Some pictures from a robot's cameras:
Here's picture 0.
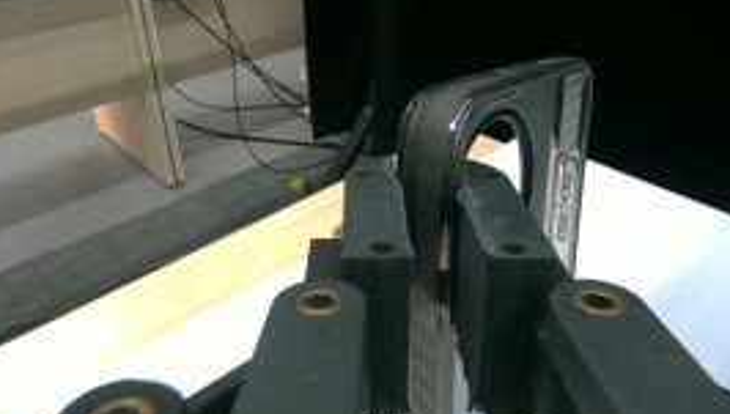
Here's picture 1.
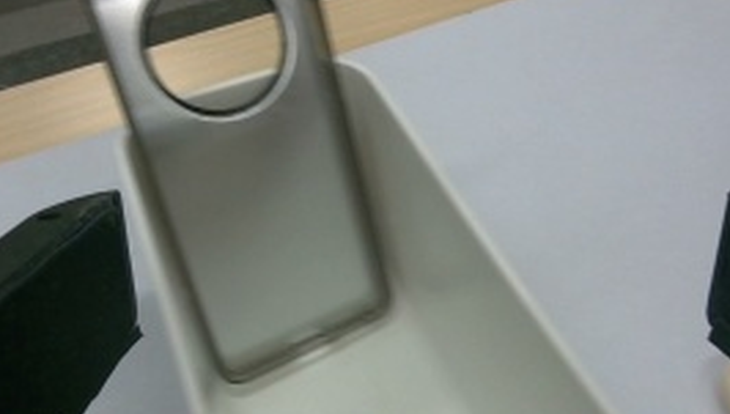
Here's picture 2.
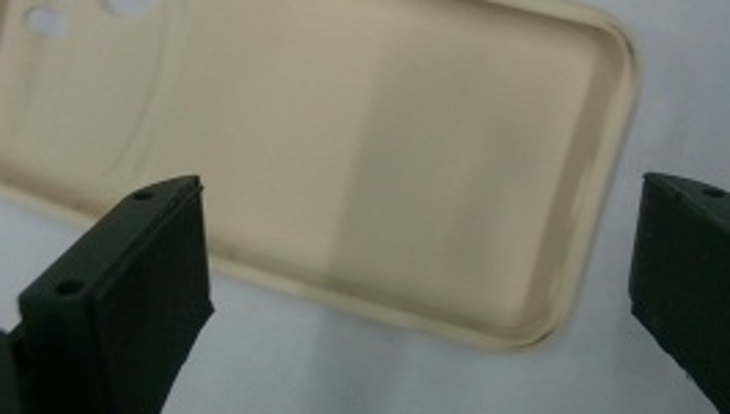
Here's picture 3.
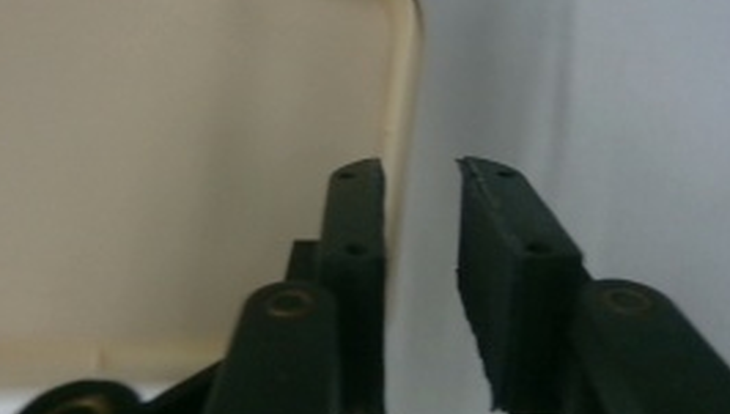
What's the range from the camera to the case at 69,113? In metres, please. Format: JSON {"estimate_m": 0.10}
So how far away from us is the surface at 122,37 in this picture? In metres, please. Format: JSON {"estimate_m": 0.10}
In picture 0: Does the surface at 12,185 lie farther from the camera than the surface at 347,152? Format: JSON {"estimate": true}
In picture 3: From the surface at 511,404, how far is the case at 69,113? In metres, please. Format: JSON {"estimate_m": 0.09}
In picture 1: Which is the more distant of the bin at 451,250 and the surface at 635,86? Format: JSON {"estimate": "surface at 635,86"}
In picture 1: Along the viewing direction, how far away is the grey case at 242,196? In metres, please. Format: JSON {"estimate_m": 0.23}
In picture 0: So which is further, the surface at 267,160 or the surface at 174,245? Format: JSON {"estimate": "surface at 267,160"}
